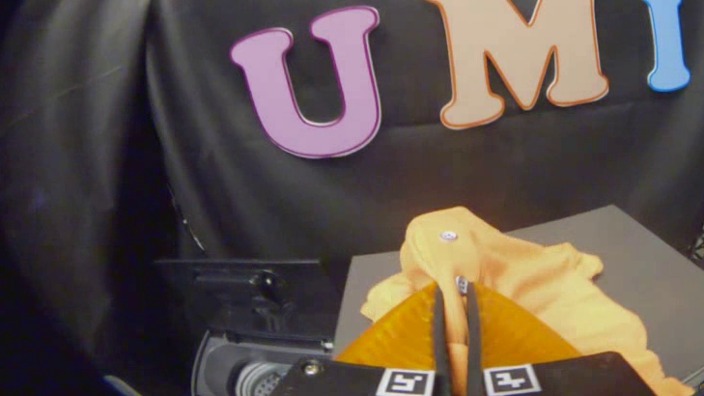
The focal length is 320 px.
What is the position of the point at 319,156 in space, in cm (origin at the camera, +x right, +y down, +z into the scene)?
(-6.6, -8.8, 61.5)

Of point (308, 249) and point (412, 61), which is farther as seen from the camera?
point (308, 249)

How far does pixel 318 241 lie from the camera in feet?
2.35

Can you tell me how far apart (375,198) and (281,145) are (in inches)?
8.84

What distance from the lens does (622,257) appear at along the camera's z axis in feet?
0.72

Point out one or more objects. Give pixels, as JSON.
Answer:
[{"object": "orange garment", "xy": [511, 270]}]

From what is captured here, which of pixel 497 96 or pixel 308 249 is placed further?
pixel 308 249

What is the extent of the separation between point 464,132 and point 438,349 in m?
0.50

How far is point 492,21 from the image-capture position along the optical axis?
407 mm

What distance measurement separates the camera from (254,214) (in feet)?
2.35

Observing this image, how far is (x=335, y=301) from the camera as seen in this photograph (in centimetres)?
46.9

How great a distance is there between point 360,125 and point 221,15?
410 mm

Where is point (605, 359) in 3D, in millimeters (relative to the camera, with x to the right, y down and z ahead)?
(60, 56, 55)

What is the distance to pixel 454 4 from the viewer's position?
0.41 meters

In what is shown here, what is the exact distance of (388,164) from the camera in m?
0.59

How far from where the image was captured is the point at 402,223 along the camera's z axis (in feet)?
2.11

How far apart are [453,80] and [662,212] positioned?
0.68m
